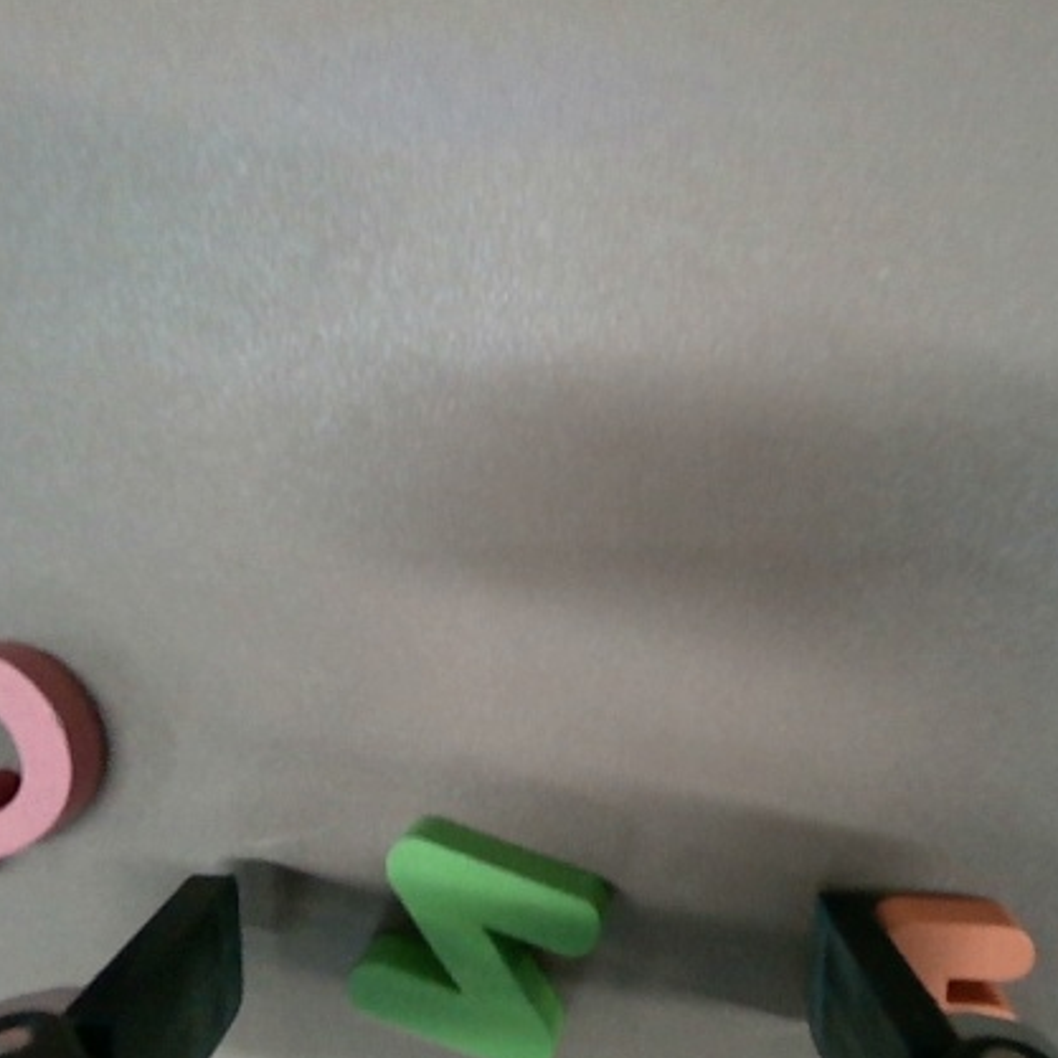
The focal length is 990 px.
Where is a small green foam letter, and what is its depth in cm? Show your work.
Pixel: (463, 980)
Edge pixels: (440, 1043), (512, 845)
Size in pixels = √((512 − 440)² + (1043 − 845)²) = 211 px
Actual size ≈ 3.1 cm
Distance from the camera = focal length × actual size / size in pixels = 990 × 3.1 / 211 = 14.5 cm
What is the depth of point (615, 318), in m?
0.130
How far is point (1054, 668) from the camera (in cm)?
13.1
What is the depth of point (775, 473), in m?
0.131
